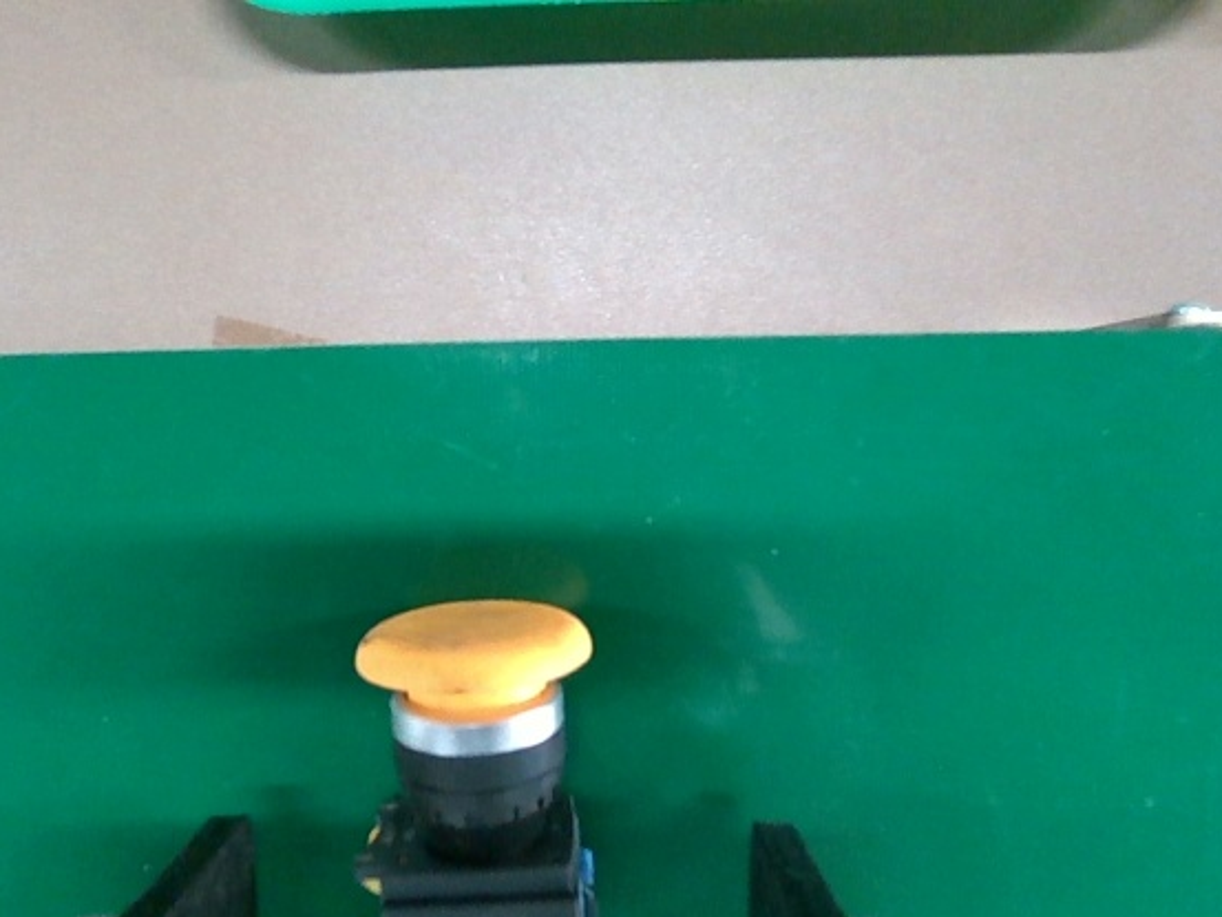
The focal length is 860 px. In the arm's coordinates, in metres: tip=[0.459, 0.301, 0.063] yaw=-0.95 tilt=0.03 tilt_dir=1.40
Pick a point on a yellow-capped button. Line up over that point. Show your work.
Yellow-capped button: pixel (476, 763)
Where the gripper would land: (510, 845)
Offset right in the image ≈ -0.003 m
Offset up in the image ≈ 0.027 m
Image right, in the arm's axes = (cos(yaw), sin(yaw)) = (cos(-0.95), sin(-0.95)) = (0.582, -0.813)
Image up, in the arm's axes = (-sin(yaw), cos(yaw)) = (0.813, 0.582)
Move = offset right × image right + offset up × image up = -0.003 × (0.582, -0.813) + 0.027 × (0.813, 0.582) = (0.020, 0.018) m
Target = tip + move = (0.459, 0.301) + (0.020, 0.018) = (0.479, 0.319) m
Length of the move = √(0.020² + 0.018²) = 0.027 m
Lined up before the move (within 0.02 m)? 0.027 ≥ 0.02, so no
